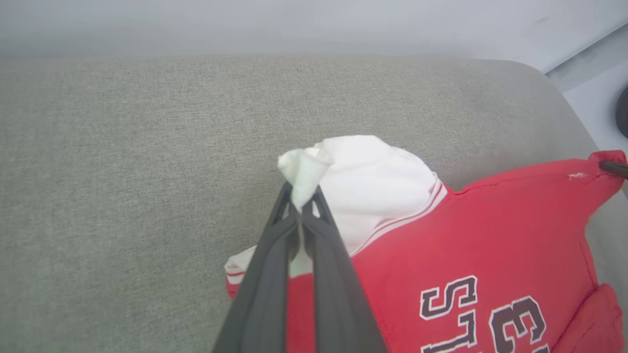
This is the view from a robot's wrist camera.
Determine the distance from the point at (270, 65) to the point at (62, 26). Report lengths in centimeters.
31 centimeters
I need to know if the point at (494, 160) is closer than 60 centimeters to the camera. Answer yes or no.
yes
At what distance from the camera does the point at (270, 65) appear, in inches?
11 inches
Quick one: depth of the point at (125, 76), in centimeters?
23 centimeters
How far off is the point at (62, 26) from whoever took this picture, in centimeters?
32 centimeters
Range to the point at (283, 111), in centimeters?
26 centimeters
